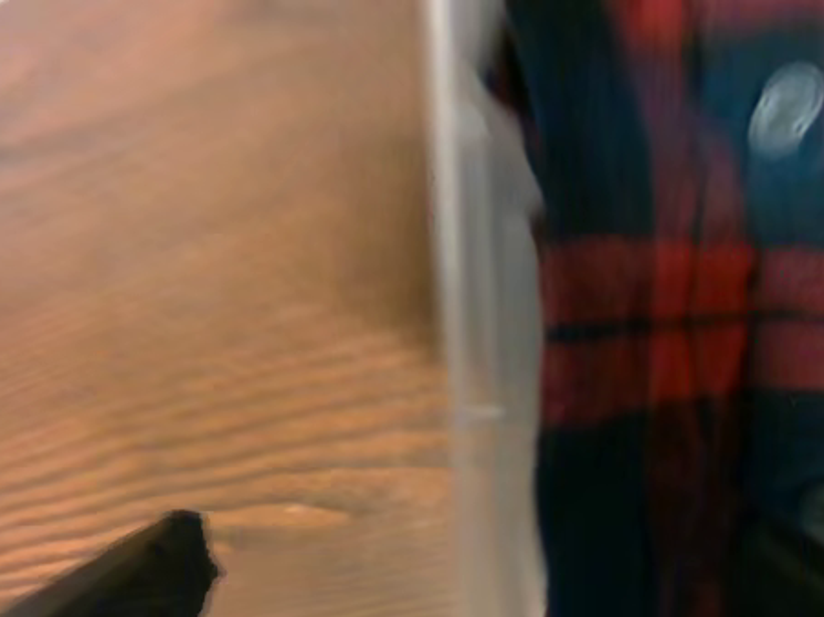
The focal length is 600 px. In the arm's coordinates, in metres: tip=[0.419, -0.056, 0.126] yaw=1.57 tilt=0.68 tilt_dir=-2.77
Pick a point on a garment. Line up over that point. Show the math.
Garment: pixel (750, 265)
Going straight down, the gripper lands at: (546, 482)
Offset right in the image ~ 0.071 m
Offset up in the image ~ 0.074 m
Image right, in the arm's axes = (cos(yaw), sin(yaw)) = (cos(1.57), sin(1.57)) = (0.001, 1.000)
Image up, in the arm's axes = (-sin(yaw), cos(yaw)) = (-1.000, 0.001)
Move = offset right * image right + offset up * image up = 0.071 * (0.001, 1.000) + 0.074 * (-1.000, 0.001) = (-0.074, 0.071) m
Goal = tip + move = (0.419, -0.056) + (-0.074, 0.071) = (0.345, 0.015) m
Length of the move = sqrt((-0.074)**2 + 0.071**2) = 0.103 m
Lined up to begin with (within 0.02 m)? 0.103 >= 0.02, so no
